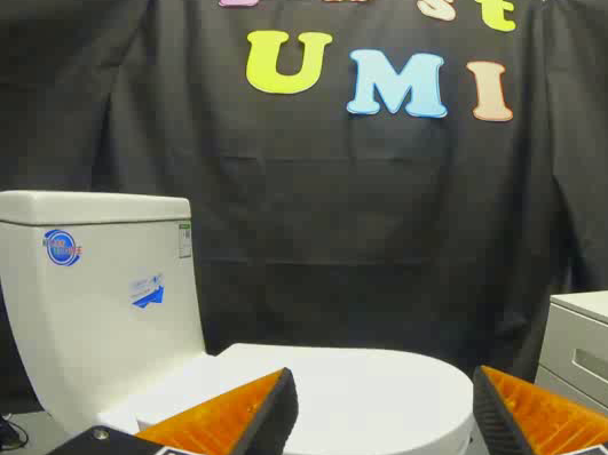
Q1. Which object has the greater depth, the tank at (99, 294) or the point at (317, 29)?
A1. The point at (317, 29) is farther.

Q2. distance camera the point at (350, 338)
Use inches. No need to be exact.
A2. Its depth is about 44 in.

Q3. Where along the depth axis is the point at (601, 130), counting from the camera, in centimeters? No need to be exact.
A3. About 83 cm.

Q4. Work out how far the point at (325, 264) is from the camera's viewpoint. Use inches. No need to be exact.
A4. That's 44 in.

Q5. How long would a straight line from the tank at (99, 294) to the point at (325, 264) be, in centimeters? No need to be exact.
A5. Just about 77 cm.

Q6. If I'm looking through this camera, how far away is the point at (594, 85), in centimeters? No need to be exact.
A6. Its depth is about 86 cm.

